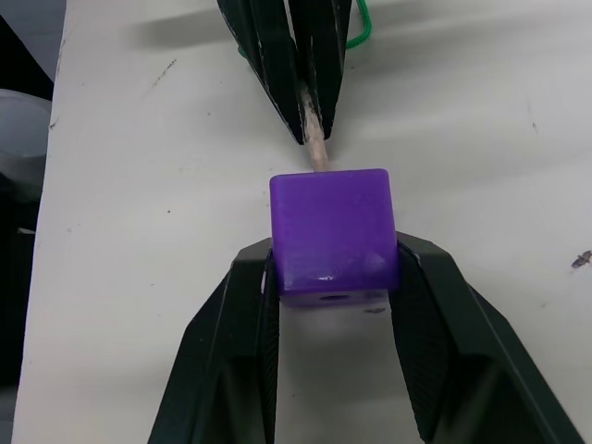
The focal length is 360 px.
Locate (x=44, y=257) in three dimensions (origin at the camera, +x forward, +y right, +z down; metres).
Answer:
(0.114, -0.080, 0.012)

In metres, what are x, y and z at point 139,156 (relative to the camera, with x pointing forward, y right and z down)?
(0.125, -0.054, -0.022)

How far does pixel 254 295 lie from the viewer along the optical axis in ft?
0.23

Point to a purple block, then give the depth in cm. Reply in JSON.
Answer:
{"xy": [333, 231], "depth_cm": 8.2}

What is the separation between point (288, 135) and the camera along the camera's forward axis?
124 mm

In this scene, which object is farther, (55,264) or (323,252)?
(55,264)

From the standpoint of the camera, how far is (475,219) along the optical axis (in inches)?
4.28

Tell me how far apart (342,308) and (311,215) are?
1.25 inches

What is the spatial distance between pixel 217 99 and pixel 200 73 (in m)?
0.01

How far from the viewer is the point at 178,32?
147 mm

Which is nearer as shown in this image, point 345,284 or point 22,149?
point 345,284

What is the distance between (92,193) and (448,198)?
0.12m

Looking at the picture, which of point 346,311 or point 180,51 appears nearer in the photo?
point 346,311

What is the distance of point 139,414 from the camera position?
0.10 meters

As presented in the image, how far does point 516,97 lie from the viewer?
125mm

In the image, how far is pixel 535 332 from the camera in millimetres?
96

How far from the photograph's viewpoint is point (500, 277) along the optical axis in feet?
0.34
